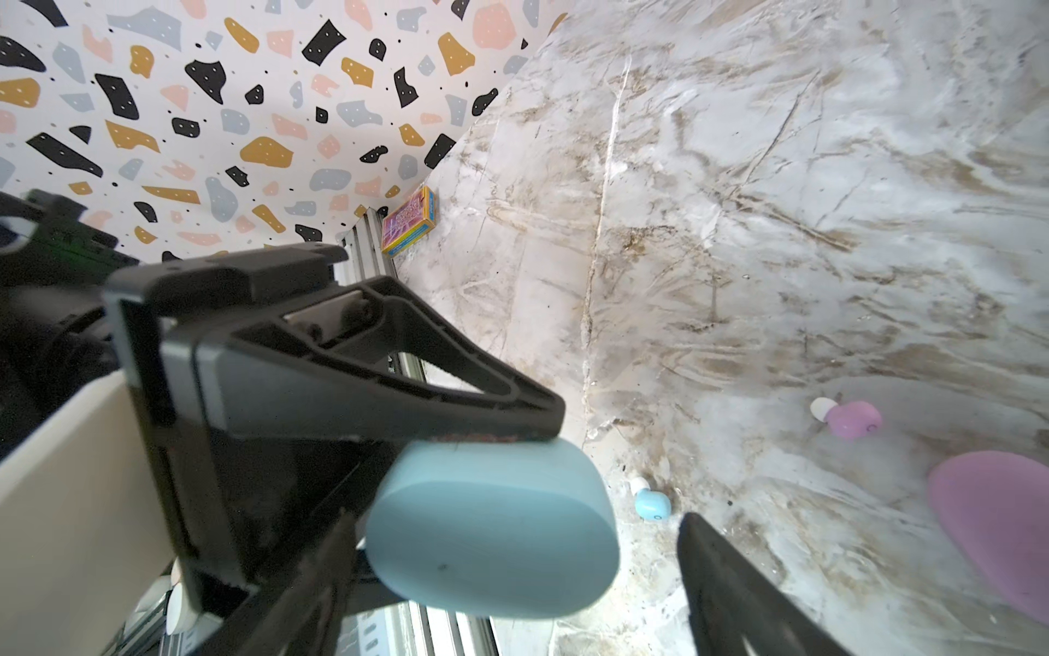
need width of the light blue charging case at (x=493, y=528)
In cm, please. 3.9 centimetres, roughly.
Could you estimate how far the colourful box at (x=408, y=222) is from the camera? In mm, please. Approximately 495 millimetres.
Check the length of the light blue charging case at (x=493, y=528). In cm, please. Approximately 5.7 centimetres.
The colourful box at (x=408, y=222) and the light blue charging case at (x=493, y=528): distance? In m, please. It comes to 0.468 metres.
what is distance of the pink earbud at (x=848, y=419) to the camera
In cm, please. I'd estimate 18.7 centimetres.
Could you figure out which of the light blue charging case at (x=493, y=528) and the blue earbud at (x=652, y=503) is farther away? The blue earbud is farther.
